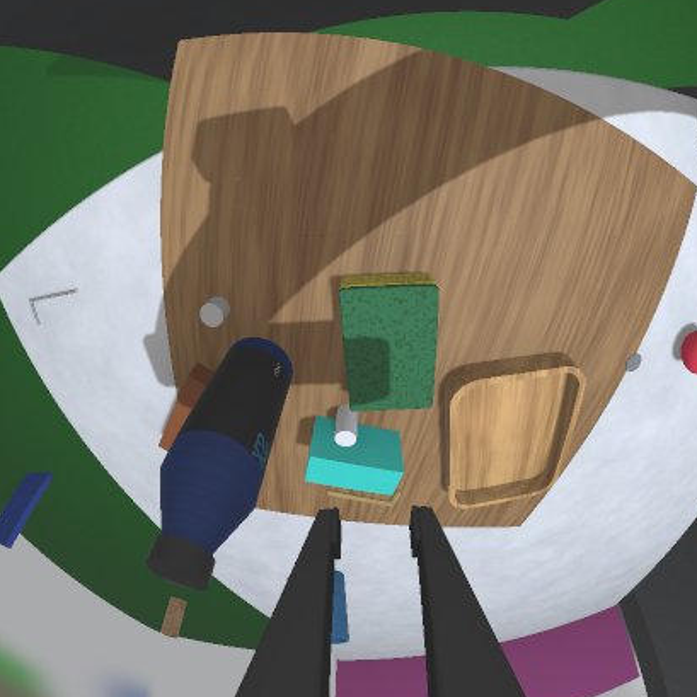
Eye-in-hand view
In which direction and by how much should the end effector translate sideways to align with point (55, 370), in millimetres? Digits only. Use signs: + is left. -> +327
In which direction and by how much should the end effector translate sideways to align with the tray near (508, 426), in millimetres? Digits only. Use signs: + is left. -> -123
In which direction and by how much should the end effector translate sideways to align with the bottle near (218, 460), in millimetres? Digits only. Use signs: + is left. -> +71
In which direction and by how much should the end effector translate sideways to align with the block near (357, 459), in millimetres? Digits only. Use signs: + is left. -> +10
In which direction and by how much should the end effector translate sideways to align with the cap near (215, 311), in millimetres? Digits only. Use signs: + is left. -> +104
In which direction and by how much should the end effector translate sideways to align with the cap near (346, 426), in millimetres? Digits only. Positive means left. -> +18
